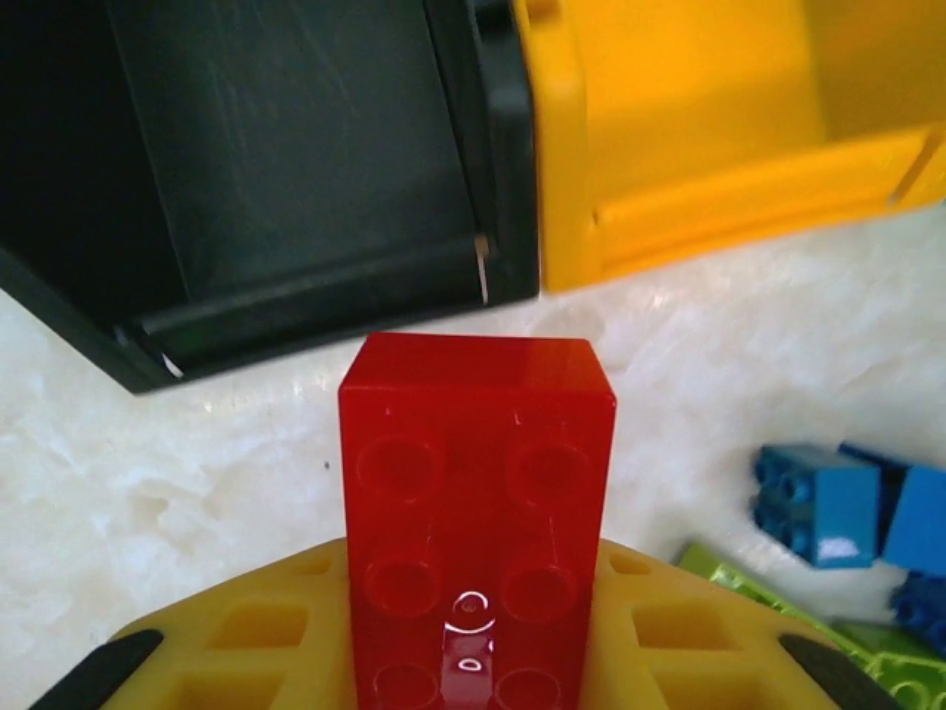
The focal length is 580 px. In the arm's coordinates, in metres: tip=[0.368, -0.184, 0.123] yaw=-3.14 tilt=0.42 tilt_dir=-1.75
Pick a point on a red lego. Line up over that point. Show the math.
Red lego: at (476, 503)
Where the gripper would land: (468, 572)
Gap right in the picture ≈ -0.001 m
Gap up in the picture ≈ 0.017 m
Picture right, in the arm's axes = (cos(yaw), sin(yaw)) = (cos(-3.14), sin(-3.14)) = (-1.000, -0.002)
Picture up, in the arm's axes = (-sin(yaw), cos(yaw)) = (0.002, -1.000)
Move = gap right · picture right + gap up · picture up = -0.001 · (-1.000, -0.002) + 0.017 · (0.002, -1.000) = (0.001, -0.017) m
Target = tip + move = (0.368, -0.184) + (0.001, -0.017) = (0.369, -0.201) m
Distance to move = √(0.001² + (-0.017)²) = 0.017 m
Lined up already (within 0.02 m)? 0.017 < 0.02, so yes
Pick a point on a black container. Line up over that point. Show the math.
Black container: at (294, 179)
Where the gripper would land: (468, 572)
Gap right in the picture ≈ -0.050 m
Gap up in the picture ≈ 0.088 m
Picture right, in the arm's axes = (cos(yaw), sin(yaw)) = (cos(-3.14), sin(-3.14)) = (-1.000, -0.002)
Picture up, in the arm's axes = (-sin(yaw), cos(yaw)) = (0.002, -1.000)
Move = gap right · picture right + gap up · picture up = -0.050 · (-1.000, -0.002) + 0.088 · (0.002, -1.000) = (0.050, -0.088) m
Target = tip + move = (0.368, -0.184) + (0.050, -0.088) = (0.418, -0.272) m
Distance to move = √(0.050² + (-0.088)²) = 0.101 m
Lined up already (within 0.02 m)? 0.101 ≥ 0.02, so no
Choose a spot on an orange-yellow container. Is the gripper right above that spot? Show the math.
Orange-yellow container: at (696, 133)
Where the gripper would land: (468, 572)
Gap right in the picture ≈ 0.082 m
Gap up in the picture ≈ 0.105 m
Picture right, in the arm's axes = (cos(yaw), sin(yaw)) = (cos(-3.14), sin(-3.14)) = (-1.000, -0.002)
Picture up, in the arm's axes = (-sin(yaw), cos(yaw)) = (0.002, -1.000)
Move = gap right · picture right + gap up · picture up = 0.082 · (-1.000, -0.002) + 0.105 · (0.002, -1.000) = (-0.082, -0.105) m
Target = tip + move = (0.368, -0.184) + (-0.082, -0.105) = (0.286, -0.289) m
Distance to move = √((-0.082)² + (-0.105)²) = 0.133 m
Lined up (within 0.02 m)? 0.133 ≥ 0.02, so no
